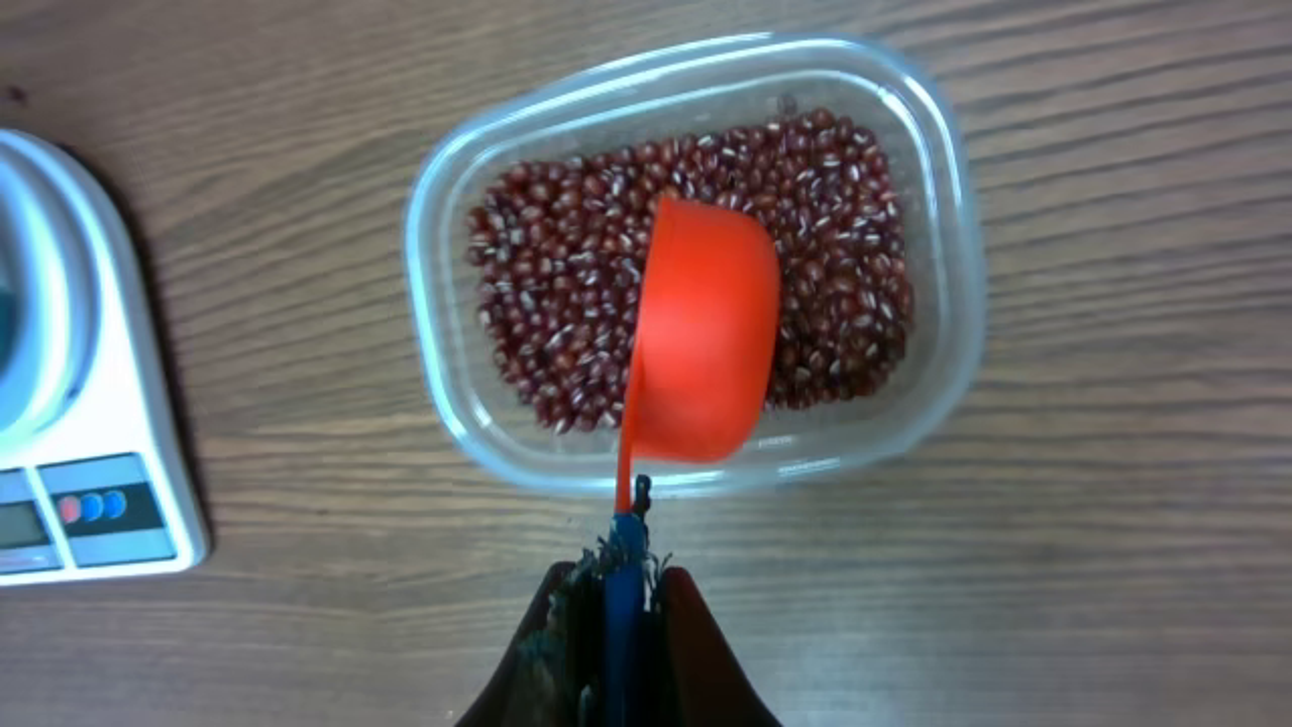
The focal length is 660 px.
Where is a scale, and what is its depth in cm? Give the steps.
Position in the image: (101, 517)
Edge pixels: (103, 192), (103, 576)
Apparent size = 576 - 192 = 384 px
Real size ≈ 18.6 cm
Distance from the camera = focal length · real size / apparent size = 660 · 18.6 / 384 = 32.0 cm
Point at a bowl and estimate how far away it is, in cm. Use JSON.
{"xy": [711, 83], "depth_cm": 17.7}
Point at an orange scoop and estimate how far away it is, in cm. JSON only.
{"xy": [711, 285], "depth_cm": 13.6}
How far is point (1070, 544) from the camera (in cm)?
22.9
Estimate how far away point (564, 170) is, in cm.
21.0
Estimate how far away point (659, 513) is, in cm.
26.5
